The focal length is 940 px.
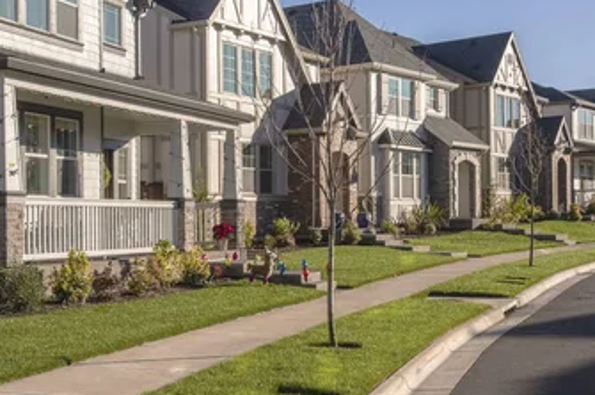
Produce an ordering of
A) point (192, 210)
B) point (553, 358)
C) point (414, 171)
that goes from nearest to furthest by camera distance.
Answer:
point (553, 358) → point (192, 210) → point (414, 171)

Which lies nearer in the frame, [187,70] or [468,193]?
[187,70]

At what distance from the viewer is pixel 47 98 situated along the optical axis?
1883cm

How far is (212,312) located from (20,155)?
19.5ft

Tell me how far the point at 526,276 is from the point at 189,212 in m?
7.69

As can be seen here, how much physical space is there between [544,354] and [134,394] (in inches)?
213

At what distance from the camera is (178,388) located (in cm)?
881

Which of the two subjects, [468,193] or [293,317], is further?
[468,193]

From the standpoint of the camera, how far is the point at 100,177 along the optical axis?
828 inches

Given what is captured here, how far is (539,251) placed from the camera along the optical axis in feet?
104

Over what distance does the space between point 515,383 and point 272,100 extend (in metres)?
20.3

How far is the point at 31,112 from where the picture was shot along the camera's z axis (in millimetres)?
18767

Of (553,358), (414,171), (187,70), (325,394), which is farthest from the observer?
(414,171)

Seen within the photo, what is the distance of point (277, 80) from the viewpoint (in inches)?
1221

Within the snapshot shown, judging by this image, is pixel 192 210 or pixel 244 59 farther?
pixel 244 59

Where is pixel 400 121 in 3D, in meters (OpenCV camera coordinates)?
(4.19, -3.08, 38.40)

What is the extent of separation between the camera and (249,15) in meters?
29.7

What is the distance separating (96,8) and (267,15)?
389 inches

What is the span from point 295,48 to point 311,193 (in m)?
4.72

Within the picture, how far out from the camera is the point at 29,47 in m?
18.9

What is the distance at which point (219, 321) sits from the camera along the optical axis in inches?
544

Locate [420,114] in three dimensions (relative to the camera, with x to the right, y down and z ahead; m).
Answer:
(5.20, -3.51, 40.07)

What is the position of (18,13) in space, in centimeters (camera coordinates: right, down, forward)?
(-555, -366, 1863)
